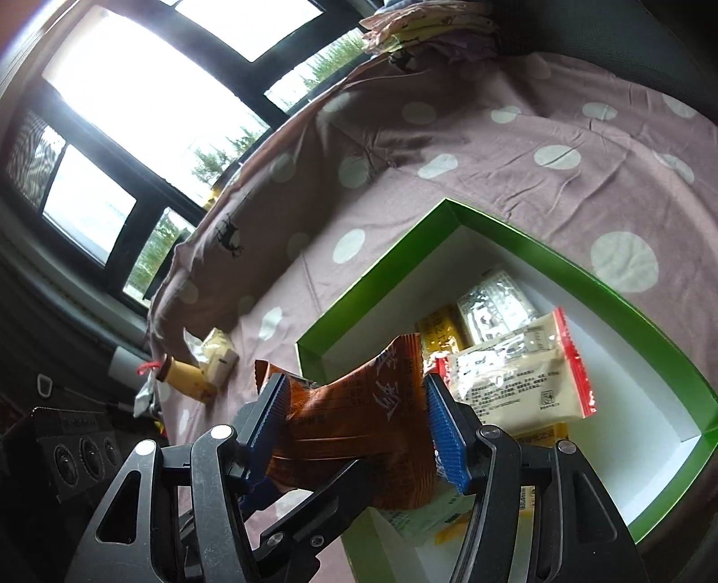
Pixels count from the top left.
1. So which is further, the orange packet at pixel [359, 413] or the box at pixel [536, 247]?
The box.
2. How much distance separates the camera from the spot at [183, 216]?
1061 mm.
3. How far does the camera sit from the spot at [511, 164]?
295 mm.
4. Does the camera see the spot at [451, 130] at a greater distance than the spot at [576, 182]?
Yes.
5. From where this photo was taken, how far away is the spot at [391, 395]?
101 mm.
6. depth from camera for the spot at [514, 362]
136 mm.
7. camera to the spot at [416, 177] distance pls
414 mm.
